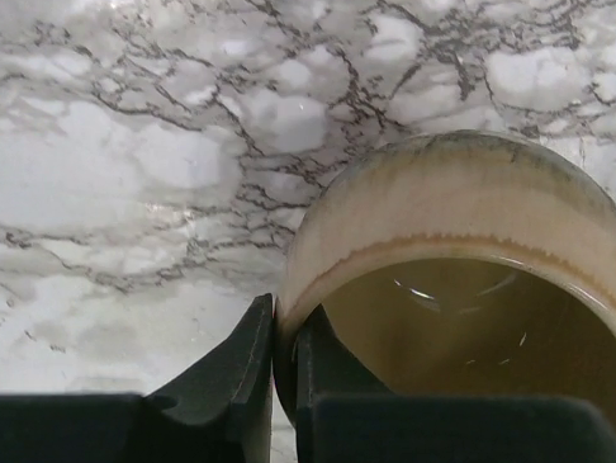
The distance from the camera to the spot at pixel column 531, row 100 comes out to 186 mm.
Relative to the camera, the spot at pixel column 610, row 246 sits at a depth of 108 mm.
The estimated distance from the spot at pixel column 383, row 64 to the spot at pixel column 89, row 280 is 145 mm.
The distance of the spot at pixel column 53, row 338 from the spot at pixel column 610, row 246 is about 213 mm.
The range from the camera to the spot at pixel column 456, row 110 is 186 mm.
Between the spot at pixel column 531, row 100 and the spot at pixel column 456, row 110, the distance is 29 mm.
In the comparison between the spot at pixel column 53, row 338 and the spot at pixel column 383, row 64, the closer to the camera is the spot at pixel column 383, row 64.
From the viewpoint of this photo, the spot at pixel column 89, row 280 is 206 mm away.
